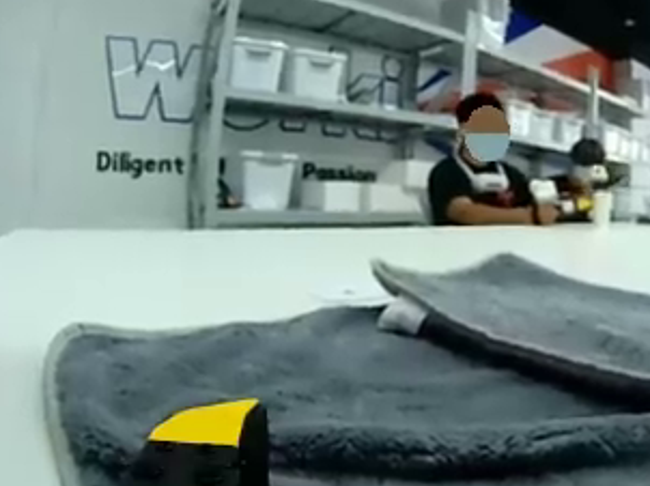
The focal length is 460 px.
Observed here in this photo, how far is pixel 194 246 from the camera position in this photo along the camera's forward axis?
2.514 ft

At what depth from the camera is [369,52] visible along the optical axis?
9.864 feet

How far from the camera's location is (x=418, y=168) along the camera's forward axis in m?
2.71

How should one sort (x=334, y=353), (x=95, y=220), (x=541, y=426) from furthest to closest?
(x=95, y=220) → (x=334, y=353) → (x=541, y=426)

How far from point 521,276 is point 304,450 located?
1.175 feet

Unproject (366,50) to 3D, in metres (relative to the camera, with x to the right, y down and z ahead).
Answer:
(0.242, -1.335, 2.999)

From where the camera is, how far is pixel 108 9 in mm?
2193

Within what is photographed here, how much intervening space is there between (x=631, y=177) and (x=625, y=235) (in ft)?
12.77

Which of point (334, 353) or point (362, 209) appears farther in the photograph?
point (362, 209)

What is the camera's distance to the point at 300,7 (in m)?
2.30

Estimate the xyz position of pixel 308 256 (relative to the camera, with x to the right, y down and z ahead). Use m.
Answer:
(-0.025, 0.021, 0.706)

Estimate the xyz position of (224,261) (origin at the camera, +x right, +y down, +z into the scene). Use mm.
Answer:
(-144, 27, 644)

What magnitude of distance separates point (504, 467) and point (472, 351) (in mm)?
139

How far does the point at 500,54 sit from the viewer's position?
273.9 cm

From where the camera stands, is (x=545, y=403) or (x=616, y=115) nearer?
(x=545, y=403)

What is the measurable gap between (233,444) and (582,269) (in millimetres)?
669

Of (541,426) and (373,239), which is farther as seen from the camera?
(373,239)

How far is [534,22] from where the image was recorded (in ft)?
12.50

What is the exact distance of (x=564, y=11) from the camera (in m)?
3.52

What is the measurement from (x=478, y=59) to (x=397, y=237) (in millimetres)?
2456

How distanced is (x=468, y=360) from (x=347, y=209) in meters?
2.25

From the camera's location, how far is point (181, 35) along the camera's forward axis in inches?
96.21

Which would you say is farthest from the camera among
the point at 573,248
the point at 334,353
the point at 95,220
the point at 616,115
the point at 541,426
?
the point at 616,115
